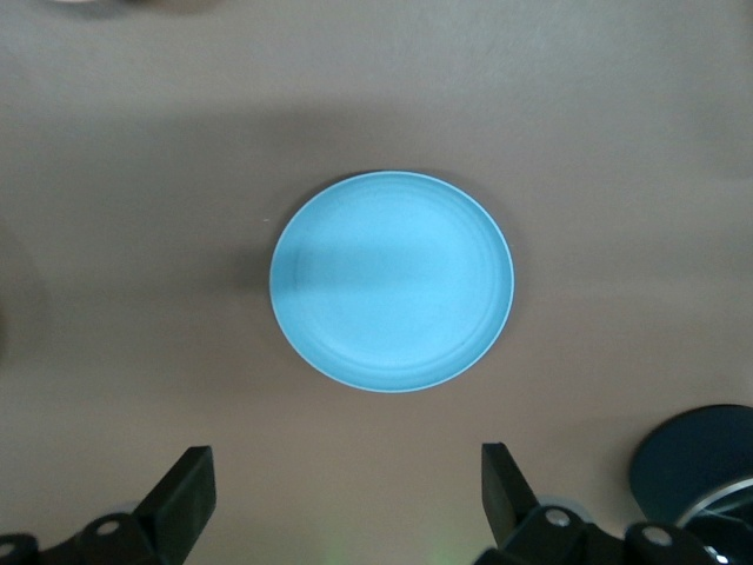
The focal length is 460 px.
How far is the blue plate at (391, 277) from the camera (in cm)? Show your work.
Physical size ≈ 20.1 cm
Opposite edges: (271, 281), (513, 281)
Size in the image = 513 - 271 = 242 px
Distance from the camera = focal length · physical size / size in the image = 460 · 20.1 / 242 = 38.2 cm
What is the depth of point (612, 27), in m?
0.310
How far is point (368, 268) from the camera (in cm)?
38.3
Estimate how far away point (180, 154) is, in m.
0.351
